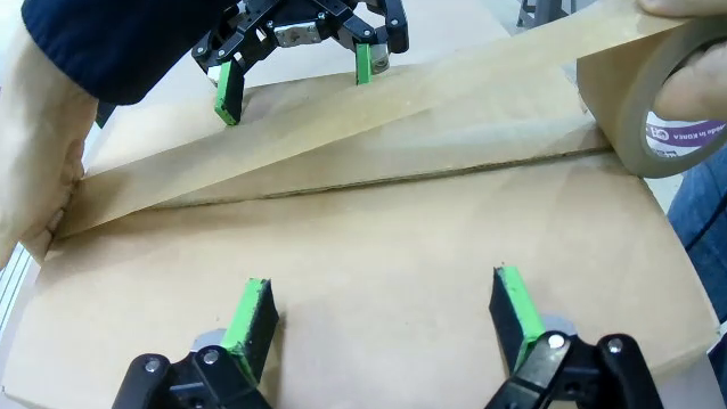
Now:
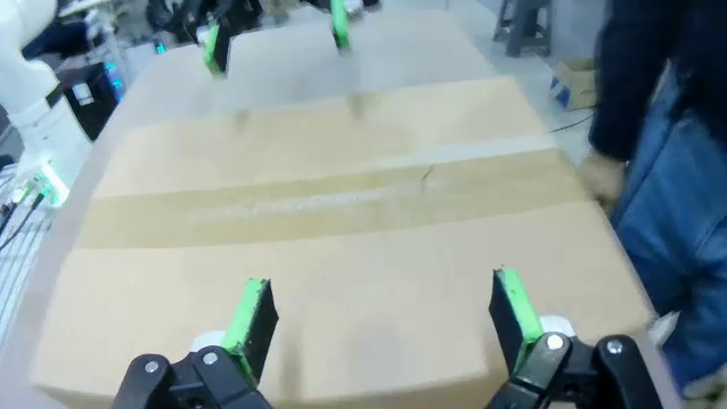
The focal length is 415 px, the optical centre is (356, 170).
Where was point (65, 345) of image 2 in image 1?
[37, 354]
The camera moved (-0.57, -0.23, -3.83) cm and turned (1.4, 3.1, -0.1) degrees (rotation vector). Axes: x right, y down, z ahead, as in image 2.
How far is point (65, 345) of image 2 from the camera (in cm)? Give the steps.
In image 1: (37, 354)
Lens distortion: too large to triangulate
Depth ≈ 17.5 cm
